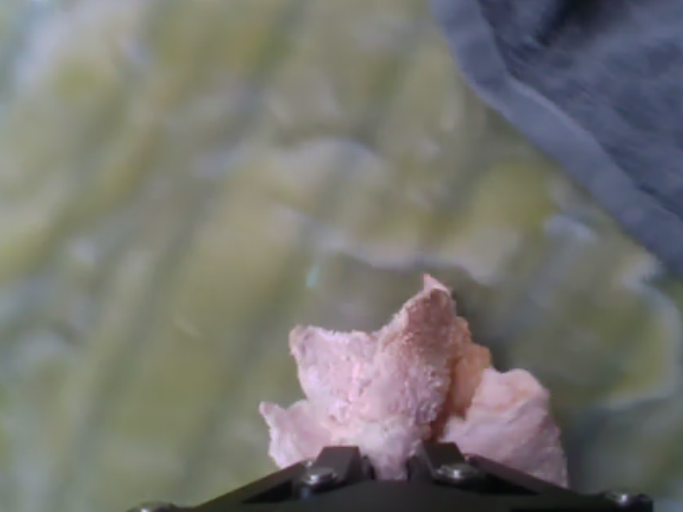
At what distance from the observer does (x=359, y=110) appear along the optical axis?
0.854ft

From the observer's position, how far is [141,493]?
0.958ft

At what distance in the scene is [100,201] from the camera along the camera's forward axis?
275mm

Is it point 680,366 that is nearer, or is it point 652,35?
point 652,35

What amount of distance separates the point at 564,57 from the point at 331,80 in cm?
8.0

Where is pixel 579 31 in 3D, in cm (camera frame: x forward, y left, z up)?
(24.2, -8.0, 7.5)

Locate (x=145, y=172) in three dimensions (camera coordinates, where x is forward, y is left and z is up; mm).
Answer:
(271, 70, 30)

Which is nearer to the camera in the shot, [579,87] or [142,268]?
[579,87]

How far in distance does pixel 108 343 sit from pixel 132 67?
10.1 cm

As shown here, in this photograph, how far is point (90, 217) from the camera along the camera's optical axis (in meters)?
0.276

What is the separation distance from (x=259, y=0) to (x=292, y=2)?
0.44 inches

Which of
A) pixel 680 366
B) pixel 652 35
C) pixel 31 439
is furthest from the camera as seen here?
pixel 31 439

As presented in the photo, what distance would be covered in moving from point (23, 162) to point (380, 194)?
128 mm

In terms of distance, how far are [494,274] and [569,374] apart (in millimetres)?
47

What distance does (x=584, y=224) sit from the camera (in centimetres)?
25.9

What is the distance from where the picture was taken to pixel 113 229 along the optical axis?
276mm

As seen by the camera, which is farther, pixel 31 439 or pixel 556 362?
pixel 31 439

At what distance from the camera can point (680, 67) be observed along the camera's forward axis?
0.788ft

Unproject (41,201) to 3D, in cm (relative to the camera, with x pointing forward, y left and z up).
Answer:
(27.7, 10.8, 2.0)

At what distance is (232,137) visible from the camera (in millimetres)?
266

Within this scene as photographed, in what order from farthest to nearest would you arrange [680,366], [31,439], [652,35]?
[31,439] → [680,366] → [652,35]

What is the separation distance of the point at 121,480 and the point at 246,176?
127 millimetres

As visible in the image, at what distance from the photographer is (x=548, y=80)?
24.4cm
